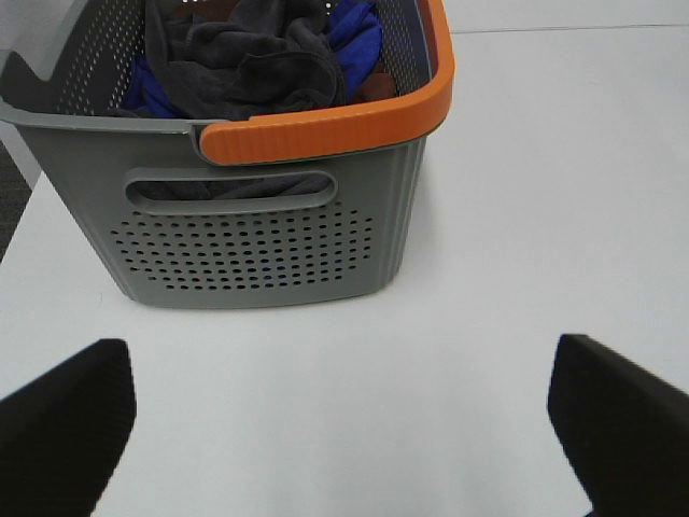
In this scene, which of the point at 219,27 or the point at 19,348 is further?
the point at 219,27

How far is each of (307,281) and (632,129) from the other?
407 millimetres

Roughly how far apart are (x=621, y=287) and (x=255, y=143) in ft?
1.077

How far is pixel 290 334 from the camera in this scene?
1.332 feet

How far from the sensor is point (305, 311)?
419 millimetres

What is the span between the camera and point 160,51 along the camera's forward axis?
20.01 inches

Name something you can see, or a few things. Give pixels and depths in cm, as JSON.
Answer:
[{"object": "blue cloth", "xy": [355, 33], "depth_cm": 53.9}, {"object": "grey perforated basket", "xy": [270, 236], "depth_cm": 34.5}]

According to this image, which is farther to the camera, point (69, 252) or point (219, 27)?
point (219, 27)

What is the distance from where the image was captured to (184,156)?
0.284 metres

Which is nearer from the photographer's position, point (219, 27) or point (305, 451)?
point (305, 451)

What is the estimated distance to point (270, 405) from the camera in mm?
370

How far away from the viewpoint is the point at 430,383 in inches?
14.94

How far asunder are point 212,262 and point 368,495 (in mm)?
180

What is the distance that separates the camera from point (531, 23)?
0.733 metres

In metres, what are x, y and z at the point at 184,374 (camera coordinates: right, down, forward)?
(-0.114, 0.100, 0.385)

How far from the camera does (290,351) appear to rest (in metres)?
0.396

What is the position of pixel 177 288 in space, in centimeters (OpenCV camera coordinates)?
(-12.1, 3.9, 39.1)

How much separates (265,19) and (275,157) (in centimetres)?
32.1
